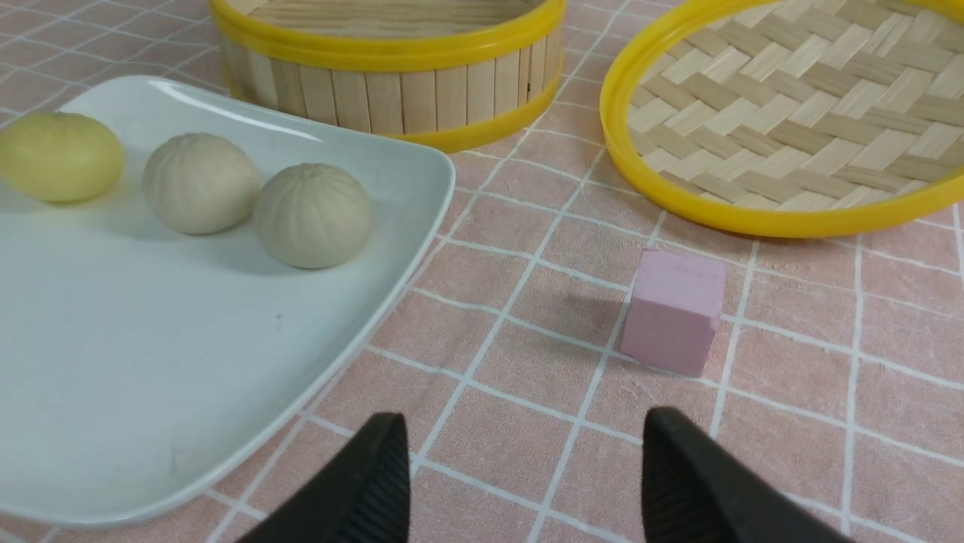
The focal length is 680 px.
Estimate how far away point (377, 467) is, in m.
0.095
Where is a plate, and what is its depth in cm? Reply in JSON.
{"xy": [175, 340], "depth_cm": 28.6}
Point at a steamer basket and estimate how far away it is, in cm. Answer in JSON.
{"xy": [430, 72], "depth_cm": 37.0}
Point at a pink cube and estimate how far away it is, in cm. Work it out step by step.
Location: (674, 314)
Endpoints: (660, 367), (689, 254)
Apparent size = sqrt((689 - 660)**2 + (367 - 254)**2) = 117 px
Real size ~ 4.9 cm
Distance = focal length * real size / apparent size = 680 * 4.9 / 117 = 28.5 cm
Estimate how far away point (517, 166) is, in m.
0.396
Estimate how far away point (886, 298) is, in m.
0.321
